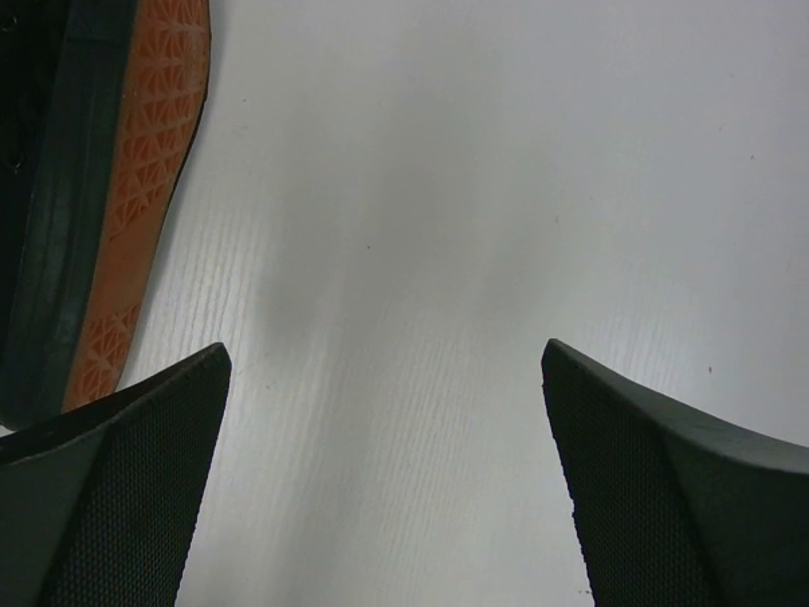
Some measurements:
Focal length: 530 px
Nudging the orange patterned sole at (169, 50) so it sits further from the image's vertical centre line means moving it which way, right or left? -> Left
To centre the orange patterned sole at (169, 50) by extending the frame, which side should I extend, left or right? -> Left
